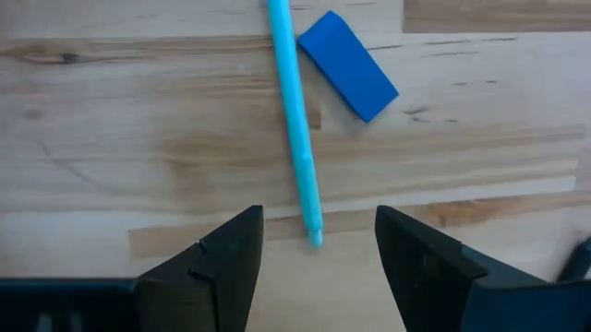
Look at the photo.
To widen the gap from the blue eraser at x=348, y=65, which vertical direction should the gripper move in the picture?
A. up B. down
-> B
Is the light-blue pen at x=295, y=124 close enough for the gripper's fingertips, given they can travel 2 cm at most?
A. No B. Yes
-> A
Lateral alignment with the blue eraser at x=348, y=65: which direction should the gripper move?
A. right B. left
-> A
Would the fingertips overshoot the level of the blue eraser at x=348, y=65 were the gripper moved 3 cm forward along its axis?
A. No B. Yes
-> A
